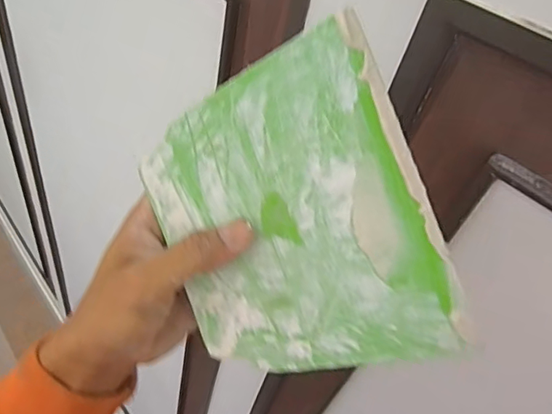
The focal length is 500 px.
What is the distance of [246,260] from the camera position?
0.261 meters

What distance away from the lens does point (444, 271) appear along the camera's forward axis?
0.261 metres

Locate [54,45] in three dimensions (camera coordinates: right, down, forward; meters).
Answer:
(-0.668, -0.489, 1.375)

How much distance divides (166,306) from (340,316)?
0.285 feet

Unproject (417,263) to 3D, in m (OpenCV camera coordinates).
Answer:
(0.064, 0.026, 0.261)

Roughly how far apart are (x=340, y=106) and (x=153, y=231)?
0.372 feet

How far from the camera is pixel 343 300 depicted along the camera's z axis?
0.869 ft

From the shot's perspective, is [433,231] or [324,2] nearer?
[433,231]

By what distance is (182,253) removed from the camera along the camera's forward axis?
0.778 ft

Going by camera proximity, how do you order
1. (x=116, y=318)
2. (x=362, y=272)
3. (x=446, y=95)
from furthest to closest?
(x=446, y=95) > (x=362, y=272) > (x=116, y=318)

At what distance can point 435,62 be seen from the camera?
0.398 m

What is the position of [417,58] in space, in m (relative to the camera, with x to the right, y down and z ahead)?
(0.103, -0.113, 0.401)

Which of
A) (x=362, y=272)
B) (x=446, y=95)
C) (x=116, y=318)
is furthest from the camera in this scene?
(x=446, y=95)

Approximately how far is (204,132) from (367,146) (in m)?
0.079

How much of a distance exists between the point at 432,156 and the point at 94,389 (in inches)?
12.36

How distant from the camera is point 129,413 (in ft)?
6.091

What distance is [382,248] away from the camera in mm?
261

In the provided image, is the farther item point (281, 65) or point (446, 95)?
point (446, 95)

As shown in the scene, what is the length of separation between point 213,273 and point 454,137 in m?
0.249

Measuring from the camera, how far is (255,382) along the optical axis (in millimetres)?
896

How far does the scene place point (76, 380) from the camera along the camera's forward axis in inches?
10.68

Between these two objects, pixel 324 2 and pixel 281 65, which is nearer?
pixel 281 65
